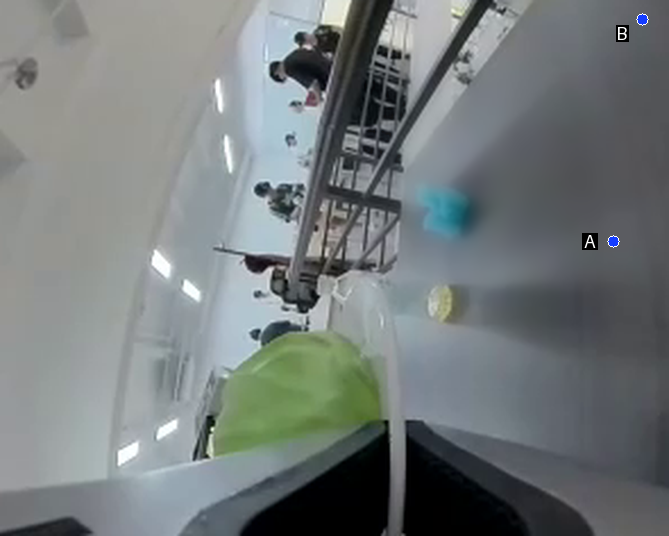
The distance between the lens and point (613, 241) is 0.24 meters.
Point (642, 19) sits 0.20 meters from the camera.
